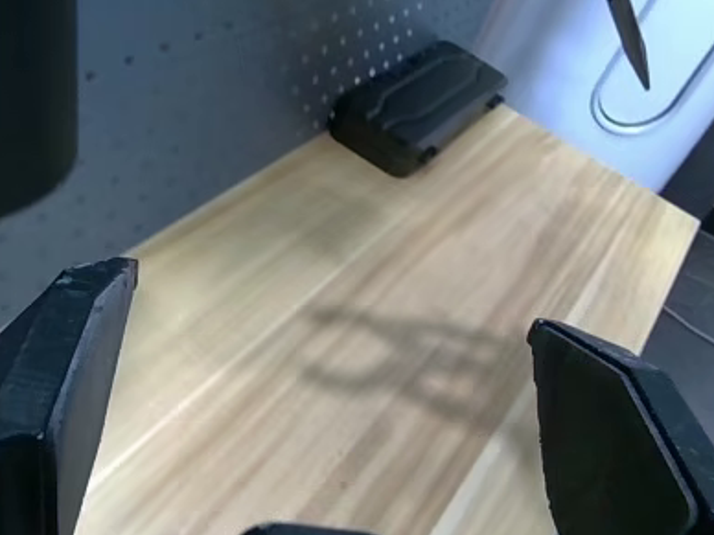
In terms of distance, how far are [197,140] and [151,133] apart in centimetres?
4.7

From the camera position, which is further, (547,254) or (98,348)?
(547,254)

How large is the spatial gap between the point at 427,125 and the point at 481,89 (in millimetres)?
106

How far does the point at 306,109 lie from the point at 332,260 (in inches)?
4.54

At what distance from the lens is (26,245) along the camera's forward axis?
31.7 cm

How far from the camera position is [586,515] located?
10.4 cm

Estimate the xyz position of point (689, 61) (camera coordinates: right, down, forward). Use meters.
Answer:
(0.423, -0.264, 0.971)

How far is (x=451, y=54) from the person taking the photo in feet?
2.21

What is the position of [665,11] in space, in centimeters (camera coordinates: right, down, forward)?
(37.5, -31.4, 92.7)

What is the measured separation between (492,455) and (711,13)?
2.522ft

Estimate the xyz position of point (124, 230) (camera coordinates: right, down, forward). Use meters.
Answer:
(-0.128, -0.020, 0.389)

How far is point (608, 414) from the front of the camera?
104 millimetres

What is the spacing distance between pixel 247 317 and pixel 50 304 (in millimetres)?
326

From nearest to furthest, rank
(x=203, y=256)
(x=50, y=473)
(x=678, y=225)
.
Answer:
(x=50, y=473), (x=203, y=256), (x=678, y=225)

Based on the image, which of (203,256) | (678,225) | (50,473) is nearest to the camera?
(50,473)

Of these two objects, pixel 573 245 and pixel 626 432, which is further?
pixel 573 245

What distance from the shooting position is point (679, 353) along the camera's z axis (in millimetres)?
1399

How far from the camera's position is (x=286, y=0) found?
0.41 m

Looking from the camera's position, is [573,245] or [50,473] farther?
[573,245]

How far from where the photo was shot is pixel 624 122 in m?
1.03

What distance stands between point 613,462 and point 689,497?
1.6 cm

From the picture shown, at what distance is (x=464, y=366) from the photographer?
0.42 m

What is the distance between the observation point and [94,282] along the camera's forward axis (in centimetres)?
10.5
